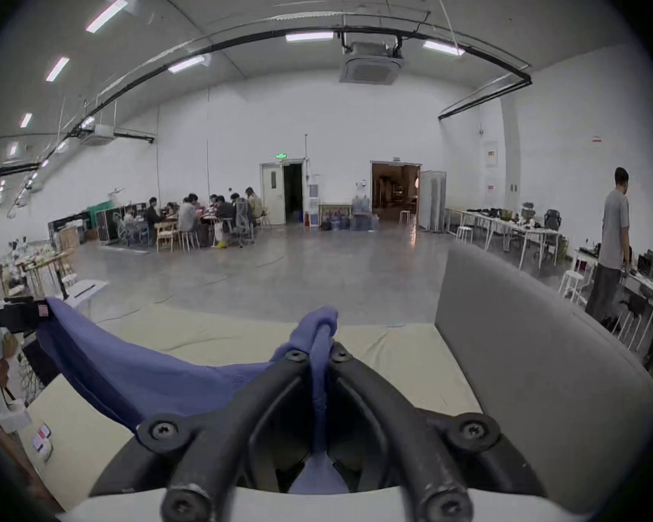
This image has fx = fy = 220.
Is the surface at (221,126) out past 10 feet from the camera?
Yes.
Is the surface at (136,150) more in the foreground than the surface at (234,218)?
No.
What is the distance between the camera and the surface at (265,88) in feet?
Around 17.6 feet.
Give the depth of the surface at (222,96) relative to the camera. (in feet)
Around 17.6 feet.
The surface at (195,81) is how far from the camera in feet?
Around 14.9 feet.
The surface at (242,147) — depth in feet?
Around 19.8 feet.
